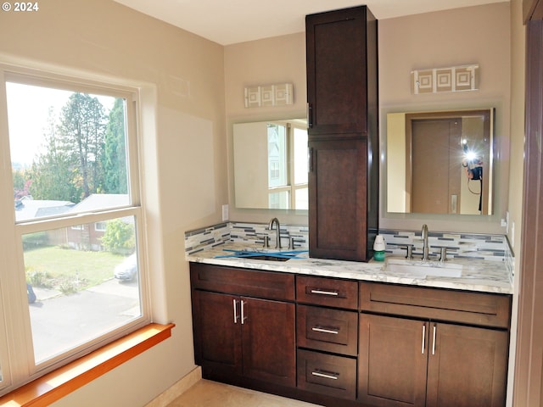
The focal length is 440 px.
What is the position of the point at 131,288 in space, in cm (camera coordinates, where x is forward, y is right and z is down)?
(275, -88, 53)

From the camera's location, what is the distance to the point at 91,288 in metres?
2.46

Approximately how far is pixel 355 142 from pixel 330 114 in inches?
9.3

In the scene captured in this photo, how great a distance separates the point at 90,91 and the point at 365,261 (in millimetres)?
1909

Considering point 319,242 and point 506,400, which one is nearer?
point 506,400

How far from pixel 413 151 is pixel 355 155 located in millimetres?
437

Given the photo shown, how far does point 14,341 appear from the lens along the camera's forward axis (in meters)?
2.05

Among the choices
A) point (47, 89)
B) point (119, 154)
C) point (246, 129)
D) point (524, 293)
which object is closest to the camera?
point (524, 293)

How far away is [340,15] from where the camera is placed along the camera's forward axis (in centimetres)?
268

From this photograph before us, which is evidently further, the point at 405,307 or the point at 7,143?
the point at 405,307

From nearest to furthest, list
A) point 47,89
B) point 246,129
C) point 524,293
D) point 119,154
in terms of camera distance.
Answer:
point 524,293 → point 47,89 → point 119,154 → point 246,129

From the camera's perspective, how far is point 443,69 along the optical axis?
2.76 meters

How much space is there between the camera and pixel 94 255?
247 cm

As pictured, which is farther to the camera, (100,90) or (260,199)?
(260,199)

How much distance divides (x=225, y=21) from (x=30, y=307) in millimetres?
2029

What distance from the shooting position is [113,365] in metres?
2.42

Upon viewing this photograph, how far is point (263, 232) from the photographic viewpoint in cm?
342

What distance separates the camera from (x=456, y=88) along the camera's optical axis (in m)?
2.75

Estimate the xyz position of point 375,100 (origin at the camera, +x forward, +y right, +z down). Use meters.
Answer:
(2.88, 0.68, -0.68)

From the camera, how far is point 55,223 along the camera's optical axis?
223 centimetres

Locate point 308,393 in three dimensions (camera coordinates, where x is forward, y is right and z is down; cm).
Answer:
(282, 24, 122)

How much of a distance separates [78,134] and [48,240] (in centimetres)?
59

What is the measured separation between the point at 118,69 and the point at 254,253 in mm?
1495
